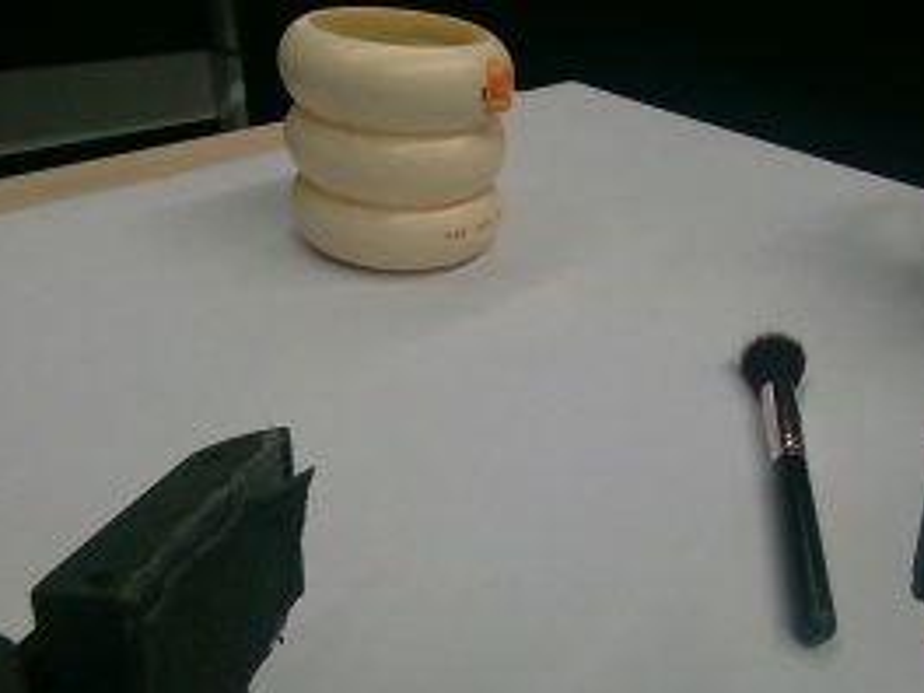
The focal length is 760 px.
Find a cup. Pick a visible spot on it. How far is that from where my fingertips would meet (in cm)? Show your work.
Where the fingertips would meet: pixel (607, 470), depth ≈ 11.4 cm
Cup: pixel (397, 75), depth ≈ 30.4 cm
Forward = object depth − fingertip depth = 30.4 − 11.4 = 19.0 cm
Right of the fingertips ≈ -6.8 cm
Down from the fingertips ≈ -14.6 cm
Distance = √(forward² + right² + down²) = √(19.0² + (-6.8)² + (-14.6)²) = 24.9 cm
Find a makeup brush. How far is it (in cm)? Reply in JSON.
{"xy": [771, 365], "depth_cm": 30.8}
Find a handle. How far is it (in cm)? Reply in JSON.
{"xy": [806, 586], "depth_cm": 22.2}
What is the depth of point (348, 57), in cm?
30.3
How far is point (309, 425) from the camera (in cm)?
26.9
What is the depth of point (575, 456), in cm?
27.3
